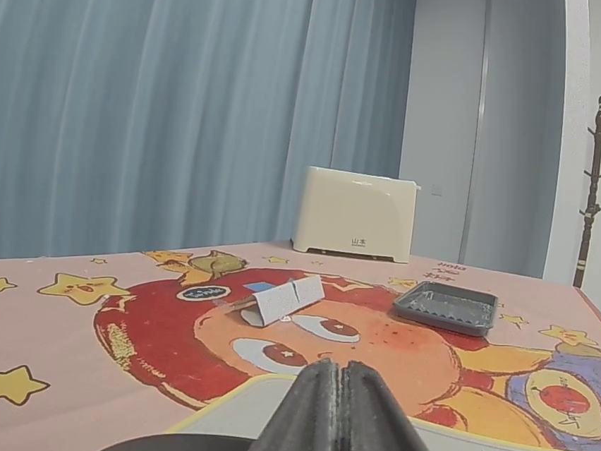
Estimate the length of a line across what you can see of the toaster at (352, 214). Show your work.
True span ≈ 21.9 cm
Endpoints: (300, 208), (413, 221)
Apparent span = √((413 − 300)² + (221 − 208)²) = 114 px
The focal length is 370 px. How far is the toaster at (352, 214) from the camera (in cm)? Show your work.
Depth = focal length × true span / apparent span = 370 × 21.9 / 114 = 71.1 cm
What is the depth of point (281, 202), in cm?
156.5
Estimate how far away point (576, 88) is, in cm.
146.7
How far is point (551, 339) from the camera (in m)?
0.333
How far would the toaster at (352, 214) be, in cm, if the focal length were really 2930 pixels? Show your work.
Depth = focal length × true span / apparent span = 2930 × 21.9 / 114 = 562.9 cm
